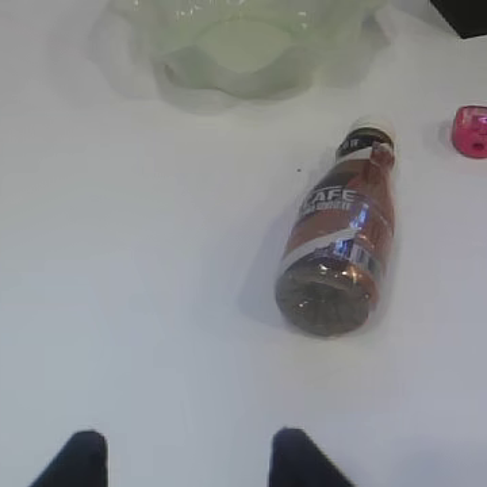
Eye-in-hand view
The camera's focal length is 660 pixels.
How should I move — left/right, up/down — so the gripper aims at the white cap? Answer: right 13.2 cm; up 2.4 cm
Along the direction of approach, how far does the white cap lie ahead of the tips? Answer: 36.5 cm
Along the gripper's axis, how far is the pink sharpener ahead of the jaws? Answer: 38.6 cm
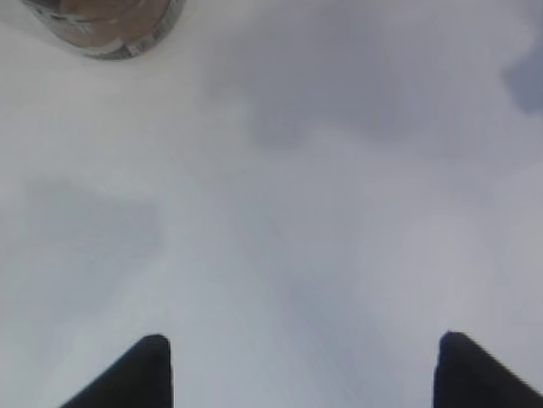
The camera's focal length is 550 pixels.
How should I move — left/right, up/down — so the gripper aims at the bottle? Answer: left 6.6 cm; up 7.1 cm
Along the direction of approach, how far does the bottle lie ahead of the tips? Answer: 10.6 cm
